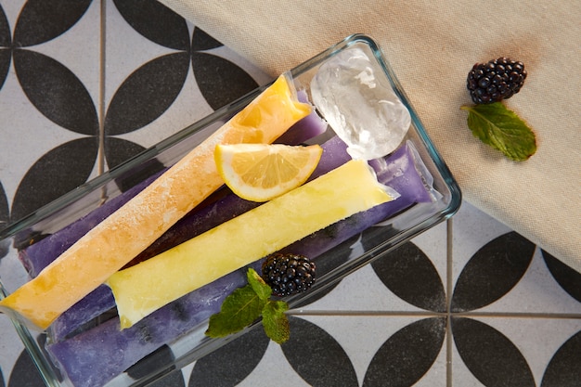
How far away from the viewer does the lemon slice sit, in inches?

15.2

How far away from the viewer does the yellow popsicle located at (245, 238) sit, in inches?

15.3

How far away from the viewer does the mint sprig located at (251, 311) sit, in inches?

15.5

